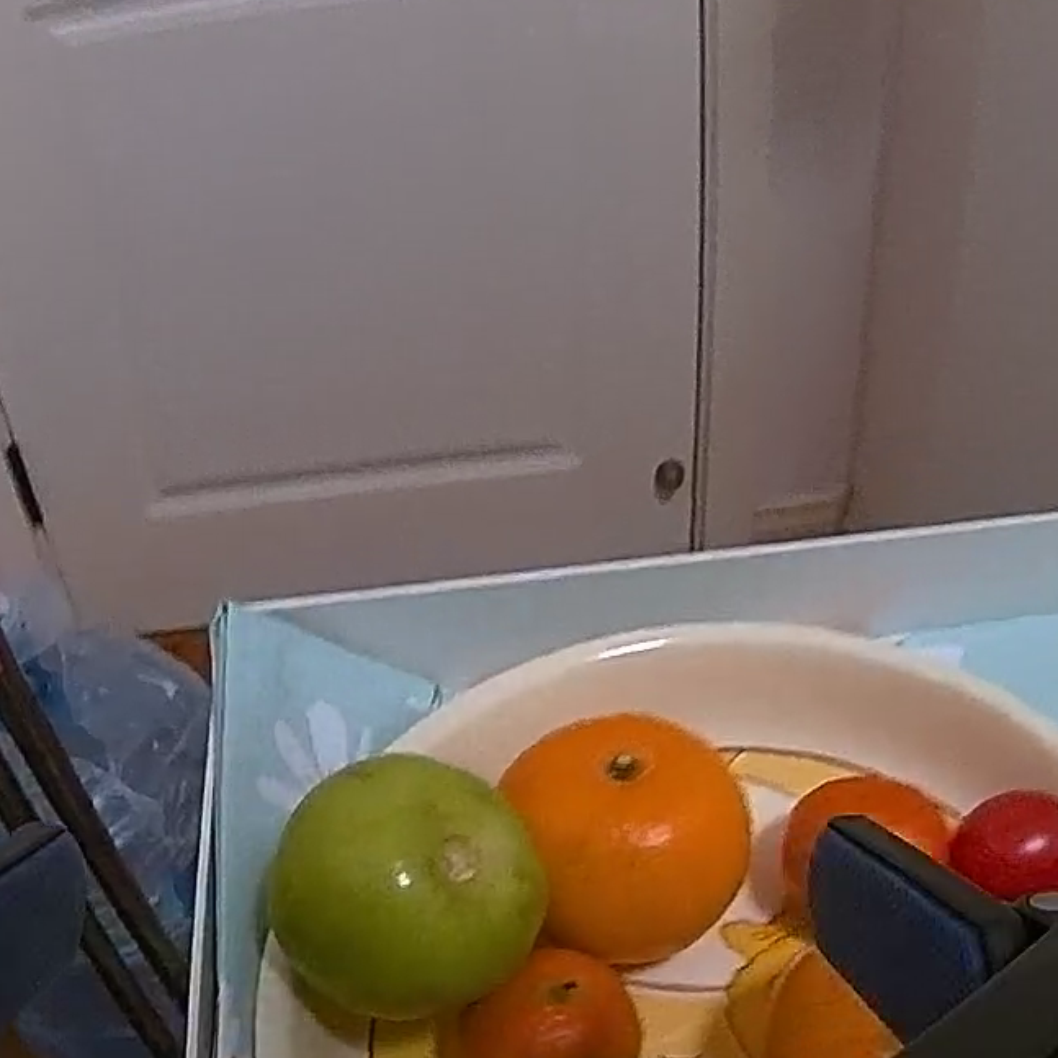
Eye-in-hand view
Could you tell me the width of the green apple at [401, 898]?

About 5.1cm.

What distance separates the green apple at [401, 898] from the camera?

It's 21.0cm away.

